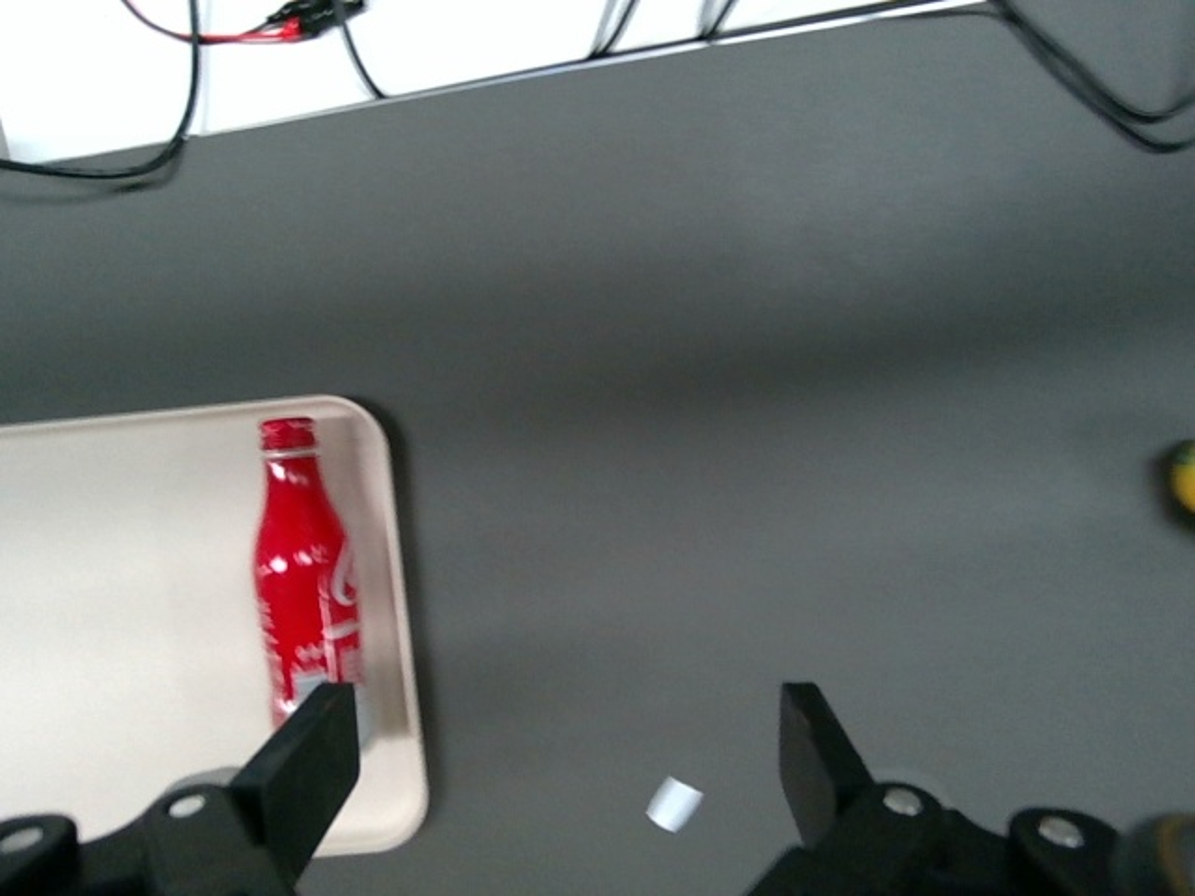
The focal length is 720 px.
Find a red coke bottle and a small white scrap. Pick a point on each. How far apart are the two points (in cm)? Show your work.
Red coke bottle: pixel (305, 575), depth ~ 38.9 cm
Small white scrap: pixel (674, 805), depth ~ 42.5 cm
Difference across the image ~ 24.9 cm
Depth difference = 42.5 - 38.9 = 3.6 cm
Distance = sqrt(difference across the image**2 + depth difference**2) = sqrt(24.9**2 + 3.6**2) = 25.2 cm
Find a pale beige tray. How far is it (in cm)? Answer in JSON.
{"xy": [129, 654], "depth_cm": 42.3}
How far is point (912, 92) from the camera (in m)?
0.41
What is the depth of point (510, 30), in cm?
41.2
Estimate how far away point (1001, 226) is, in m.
0.41
